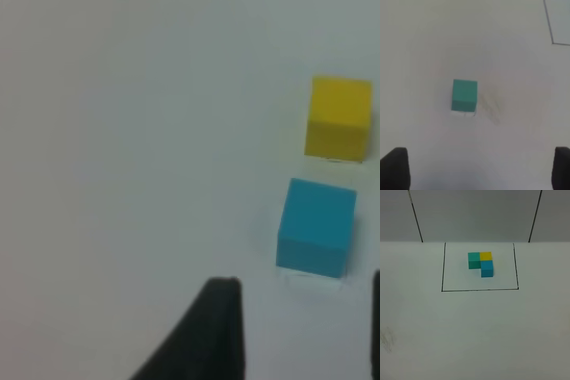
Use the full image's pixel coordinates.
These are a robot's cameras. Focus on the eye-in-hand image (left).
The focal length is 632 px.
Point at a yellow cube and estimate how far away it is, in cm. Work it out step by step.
Location: (339, 117)
Edge pixels: (334, 160), (344, 78)
Apparent size = √((344 - 334)² + (160 - 78)²) = 83 px
Real size ≈ 5.6 cm
Depth = focal length · real size / apparent size = 632 · 5.6 / 83 = 42.6 cm
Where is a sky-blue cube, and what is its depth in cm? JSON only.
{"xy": [318, 226], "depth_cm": 36.6}
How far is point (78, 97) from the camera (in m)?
0.460
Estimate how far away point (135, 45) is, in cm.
49.6
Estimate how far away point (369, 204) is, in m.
0.416
